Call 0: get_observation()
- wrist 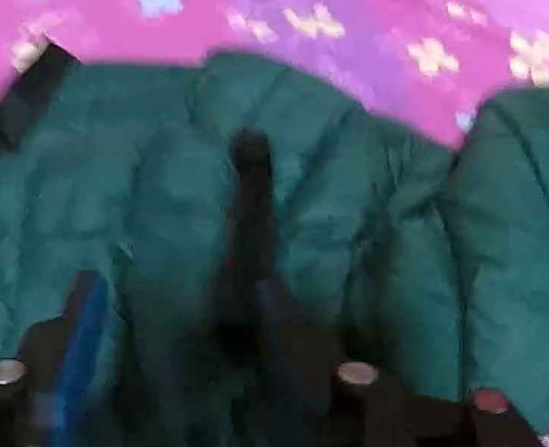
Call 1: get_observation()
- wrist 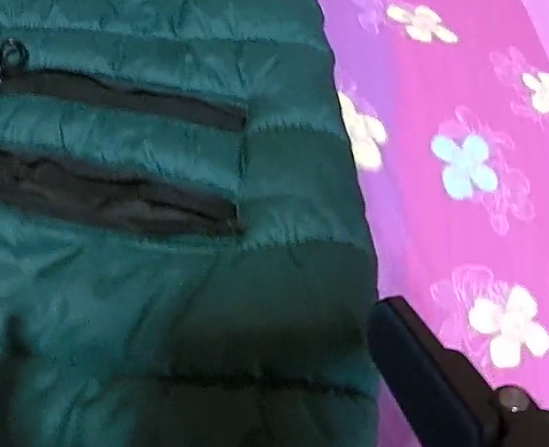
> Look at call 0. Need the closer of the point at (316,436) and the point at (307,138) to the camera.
The point at (316,436) is in front.
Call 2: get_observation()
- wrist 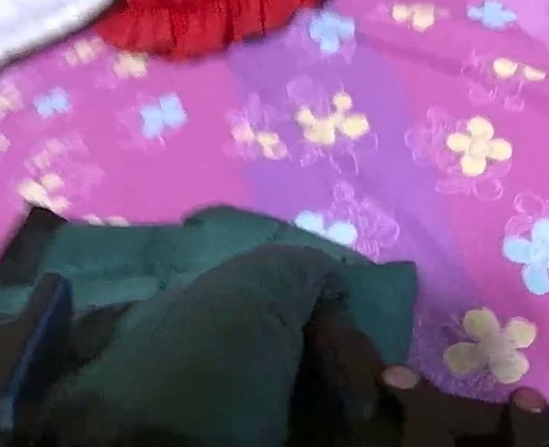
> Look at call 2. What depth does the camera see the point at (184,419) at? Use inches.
The point at (184,419) sits about 3.2 inches away.
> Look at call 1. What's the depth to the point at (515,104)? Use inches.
Roughly 9.4 inches from the viewpoint.
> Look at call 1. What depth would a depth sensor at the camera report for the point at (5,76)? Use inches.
It's 6.3 inches away.
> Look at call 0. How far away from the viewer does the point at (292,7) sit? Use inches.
I'd say 13.2 inches.
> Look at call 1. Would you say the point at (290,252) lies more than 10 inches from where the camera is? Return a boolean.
False
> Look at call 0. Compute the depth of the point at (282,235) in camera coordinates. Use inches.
Approximately 7.4 inches.
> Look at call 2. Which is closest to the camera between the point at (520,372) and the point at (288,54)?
The point at (520,372).
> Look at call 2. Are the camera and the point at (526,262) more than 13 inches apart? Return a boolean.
False
